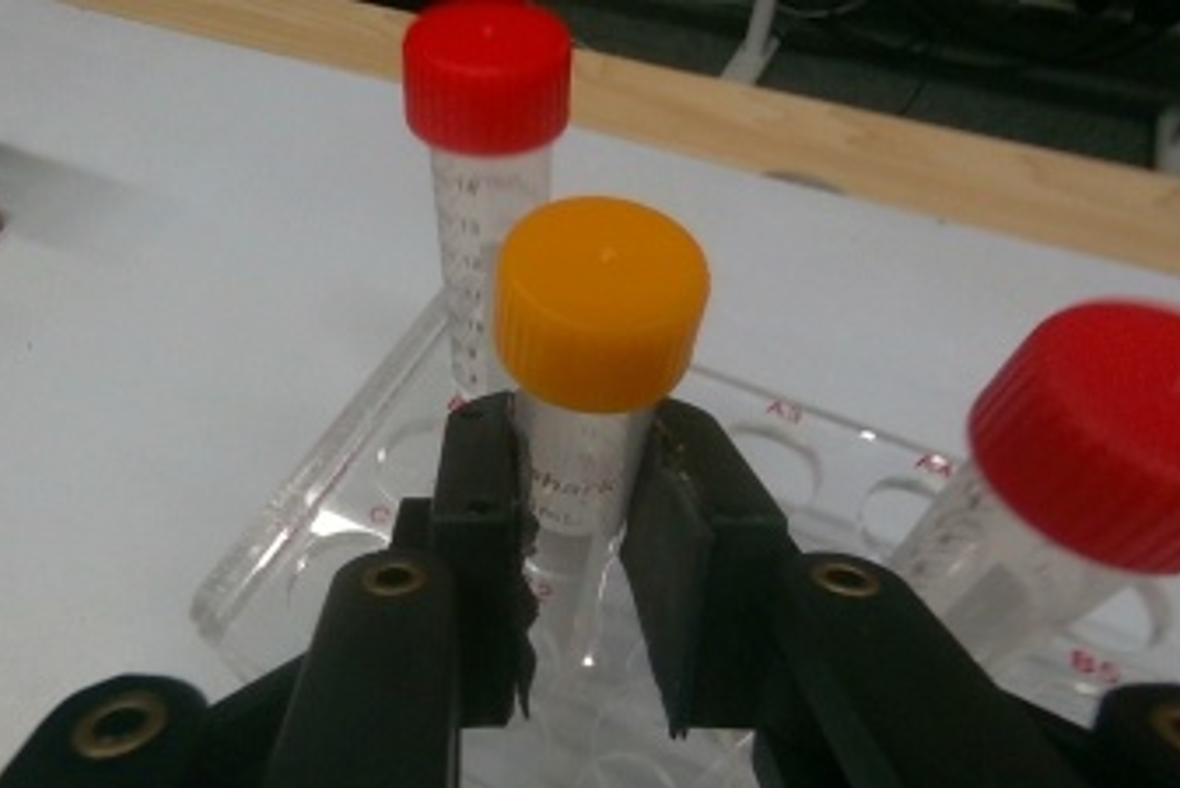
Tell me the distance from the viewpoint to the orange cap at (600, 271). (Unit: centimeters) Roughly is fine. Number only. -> 6
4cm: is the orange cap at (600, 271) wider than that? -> No.
